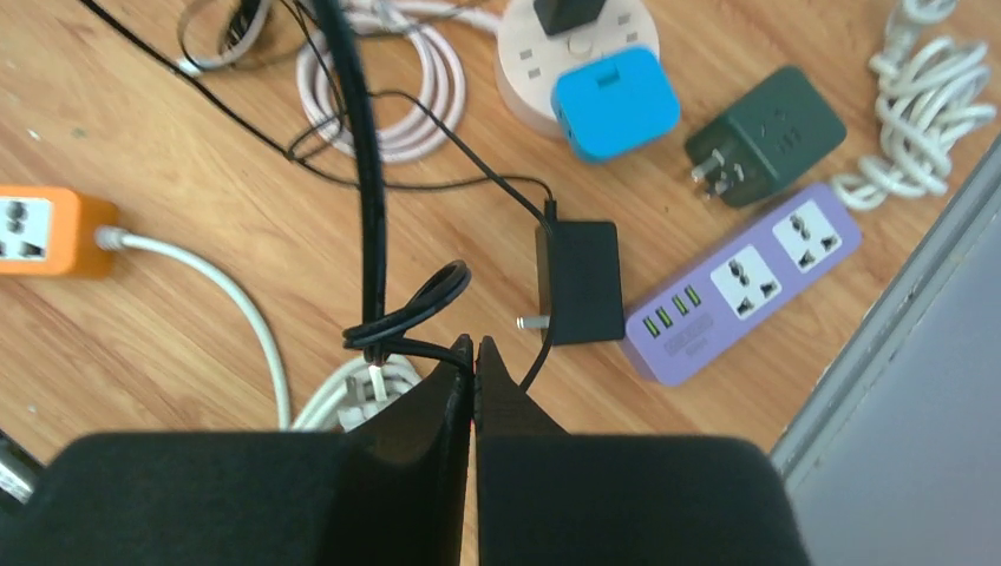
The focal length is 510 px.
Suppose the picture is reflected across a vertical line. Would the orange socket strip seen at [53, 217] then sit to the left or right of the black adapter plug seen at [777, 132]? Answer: right
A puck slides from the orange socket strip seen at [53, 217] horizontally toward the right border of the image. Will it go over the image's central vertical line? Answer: yes
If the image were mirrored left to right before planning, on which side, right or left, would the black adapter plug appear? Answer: left
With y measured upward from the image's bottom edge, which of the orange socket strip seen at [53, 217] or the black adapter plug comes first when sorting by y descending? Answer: the black adapter plug
